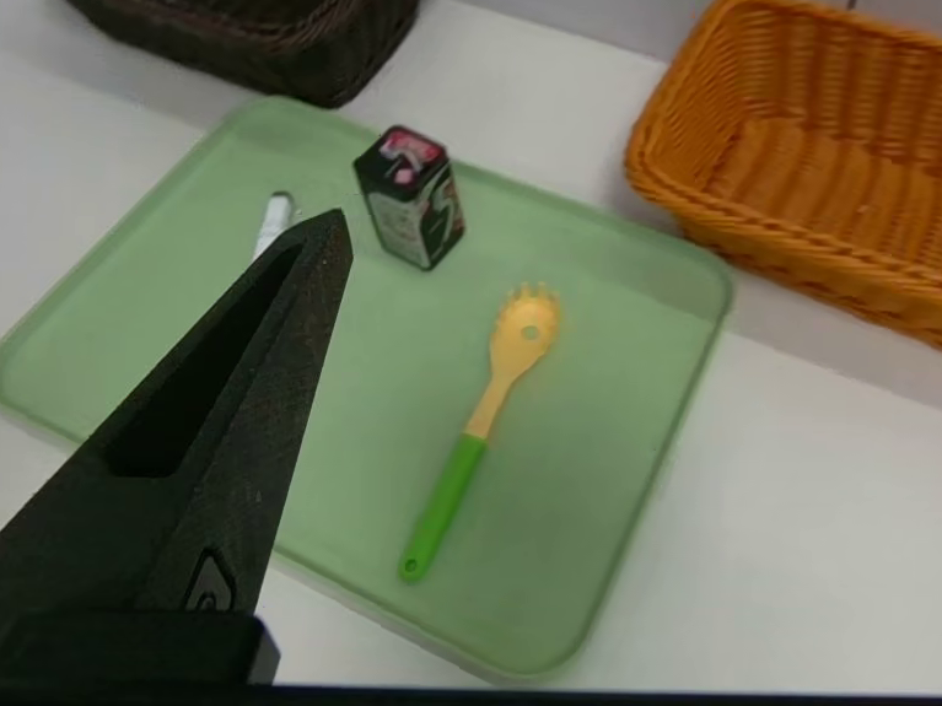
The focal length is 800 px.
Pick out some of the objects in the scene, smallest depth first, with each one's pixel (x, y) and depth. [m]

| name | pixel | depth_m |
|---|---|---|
| small black drink carton | [405, 179] | 0.435 |
| green handled spaghetti spoon | [526, 327] | 0.460 |
| white marker | [278, 215] | 0.503 |

